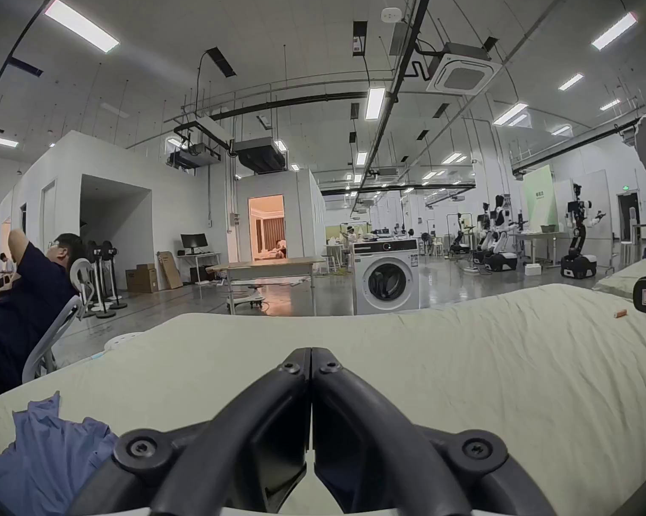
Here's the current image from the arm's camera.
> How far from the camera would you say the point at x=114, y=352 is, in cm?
The point at x=114, y=352 sits about 52.2 cm away.
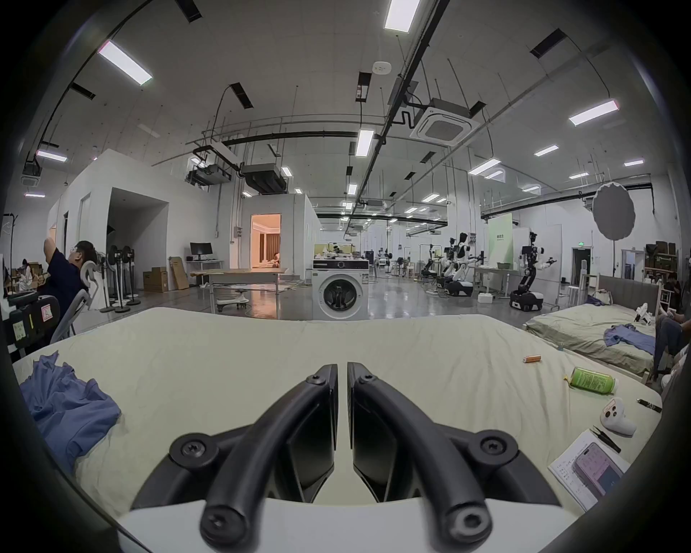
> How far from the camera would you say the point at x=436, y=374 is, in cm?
The point at x=436, y=374 sits about 47.1 cm away.
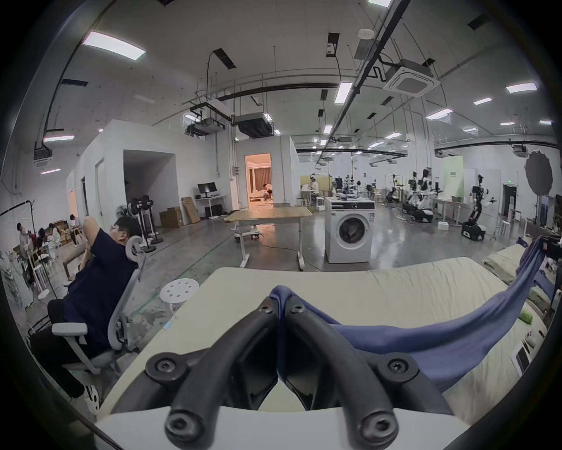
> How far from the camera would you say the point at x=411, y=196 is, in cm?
The point at x=411, y=196 sits about 453.6 cm away.
